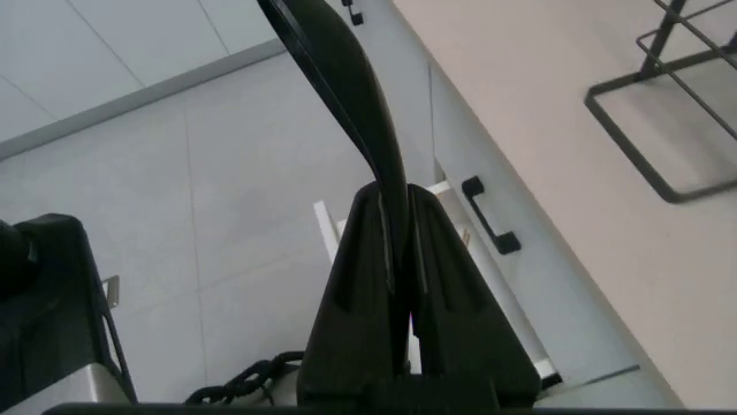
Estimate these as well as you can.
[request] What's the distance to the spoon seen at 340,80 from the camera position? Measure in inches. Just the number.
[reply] 3.8
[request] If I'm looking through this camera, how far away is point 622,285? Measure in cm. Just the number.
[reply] 25.8
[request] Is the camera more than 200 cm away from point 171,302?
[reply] Nope.
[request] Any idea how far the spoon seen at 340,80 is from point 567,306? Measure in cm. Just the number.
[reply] 34.2
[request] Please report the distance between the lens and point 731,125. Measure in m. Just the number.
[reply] 0.311
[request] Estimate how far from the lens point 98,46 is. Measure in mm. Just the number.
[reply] 1511
